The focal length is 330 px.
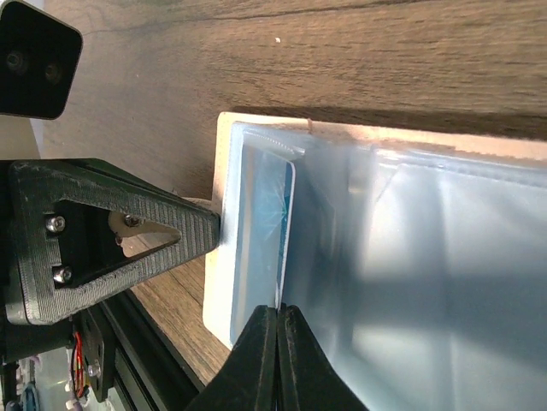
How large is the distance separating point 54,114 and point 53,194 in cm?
5.2

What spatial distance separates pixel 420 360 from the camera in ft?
0.28

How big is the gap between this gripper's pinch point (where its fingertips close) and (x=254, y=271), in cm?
3.5

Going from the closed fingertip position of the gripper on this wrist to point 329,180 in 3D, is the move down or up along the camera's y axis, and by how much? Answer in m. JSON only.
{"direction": "up", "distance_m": 0.042}

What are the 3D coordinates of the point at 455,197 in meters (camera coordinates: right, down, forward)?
(0.044, -0.002, 0.079)

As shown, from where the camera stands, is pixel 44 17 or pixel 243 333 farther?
pixel 44 17

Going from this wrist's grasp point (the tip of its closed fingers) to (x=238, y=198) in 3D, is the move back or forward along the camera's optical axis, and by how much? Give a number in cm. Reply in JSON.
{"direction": "forward", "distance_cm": 4.0}

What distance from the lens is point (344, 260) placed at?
0.333ft

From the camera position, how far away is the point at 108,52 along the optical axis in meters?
0.26

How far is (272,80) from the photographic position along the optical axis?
0.13 meters

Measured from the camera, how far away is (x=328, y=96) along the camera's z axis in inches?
4.28

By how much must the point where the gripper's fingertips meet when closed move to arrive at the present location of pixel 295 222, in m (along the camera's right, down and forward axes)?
(0.006, -0.029, 0.016)

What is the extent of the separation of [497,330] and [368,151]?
2.12 inches

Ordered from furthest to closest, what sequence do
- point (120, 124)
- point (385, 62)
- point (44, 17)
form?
1. point (120, 124)
2. point (44, 17)
3. point (385, 62)

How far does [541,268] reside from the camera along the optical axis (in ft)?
0.22

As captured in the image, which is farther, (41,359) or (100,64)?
(41,359)

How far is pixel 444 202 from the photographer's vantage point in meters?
0.08

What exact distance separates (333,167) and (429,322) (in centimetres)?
5.0

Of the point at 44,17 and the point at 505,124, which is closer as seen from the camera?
the point at 505,124

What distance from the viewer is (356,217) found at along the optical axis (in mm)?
98

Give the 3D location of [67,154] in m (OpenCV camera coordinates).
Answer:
(-0.235, -0.058, 0.380)

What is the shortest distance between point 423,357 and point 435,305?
1.5 cm

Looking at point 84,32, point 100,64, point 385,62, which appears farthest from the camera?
point 84,32

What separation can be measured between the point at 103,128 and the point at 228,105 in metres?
0.18

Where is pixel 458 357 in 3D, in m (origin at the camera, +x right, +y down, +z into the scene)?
(0.046, 0.037, 0.081)

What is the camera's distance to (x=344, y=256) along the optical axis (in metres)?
0.10
